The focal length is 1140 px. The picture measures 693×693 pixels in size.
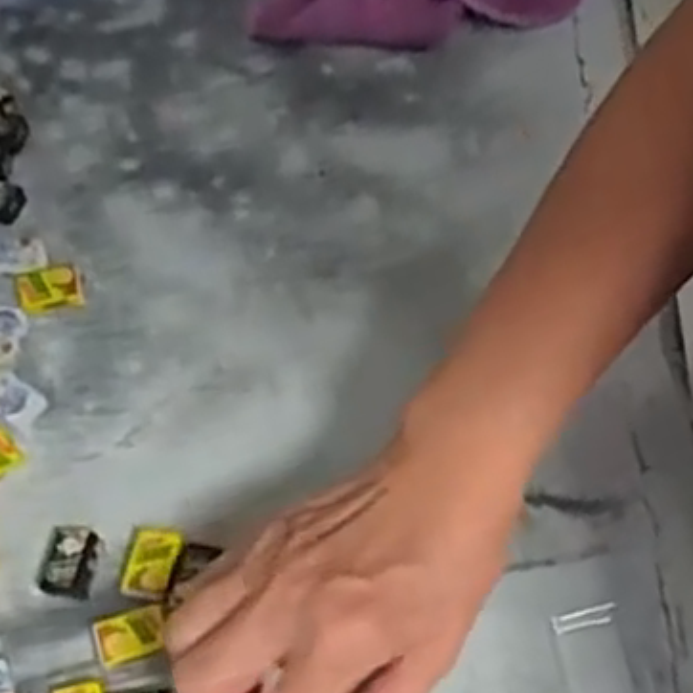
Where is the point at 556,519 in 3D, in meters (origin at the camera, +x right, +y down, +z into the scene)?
(0.083, 0.069, 0.442)

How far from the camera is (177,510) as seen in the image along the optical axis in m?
0.460

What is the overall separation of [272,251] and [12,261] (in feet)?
0.364

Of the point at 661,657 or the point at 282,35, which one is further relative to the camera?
the point at 282,35

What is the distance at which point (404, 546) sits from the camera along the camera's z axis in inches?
14.71

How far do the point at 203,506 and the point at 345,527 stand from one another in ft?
0.313

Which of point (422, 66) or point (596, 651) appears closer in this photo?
point (596, 651)

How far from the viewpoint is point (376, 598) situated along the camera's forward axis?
36.4cm

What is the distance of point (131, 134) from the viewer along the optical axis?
1.819 ft

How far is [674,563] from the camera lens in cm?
43.3

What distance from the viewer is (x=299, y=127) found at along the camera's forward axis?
547mm

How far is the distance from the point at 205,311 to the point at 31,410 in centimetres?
8.3

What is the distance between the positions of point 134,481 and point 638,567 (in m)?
0.204

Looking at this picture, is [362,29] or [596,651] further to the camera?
[362,29]

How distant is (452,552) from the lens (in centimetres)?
37.9

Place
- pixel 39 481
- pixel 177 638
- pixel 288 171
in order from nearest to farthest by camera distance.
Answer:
pixel 177 638 < pixel 39 481 < pixel 288 171

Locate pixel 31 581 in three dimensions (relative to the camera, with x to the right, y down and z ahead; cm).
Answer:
(-12.1, 9.1, 44.9)

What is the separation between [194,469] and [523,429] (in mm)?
148

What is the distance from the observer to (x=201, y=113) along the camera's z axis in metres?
0.559

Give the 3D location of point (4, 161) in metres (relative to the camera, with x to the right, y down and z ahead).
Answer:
(-0.151, -0.081, 0.540)

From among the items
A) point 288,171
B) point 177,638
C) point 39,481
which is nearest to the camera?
point 177,638

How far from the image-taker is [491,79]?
55.4cm

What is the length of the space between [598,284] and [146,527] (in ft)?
0.663
